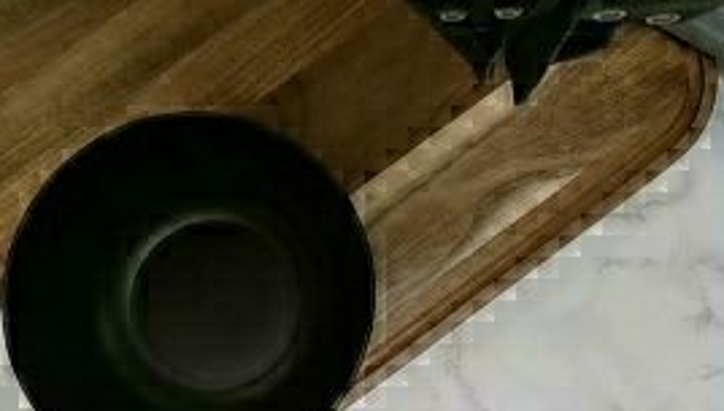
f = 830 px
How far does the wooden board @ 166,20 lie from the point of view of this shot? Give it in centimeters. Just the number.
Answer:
46.8
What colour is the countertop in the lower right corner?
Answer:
The countertop is whitish with faint grey veins.
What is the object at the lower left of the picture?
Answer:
A black bowl
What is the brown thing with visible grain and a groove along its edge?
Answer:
A wooden cutting board
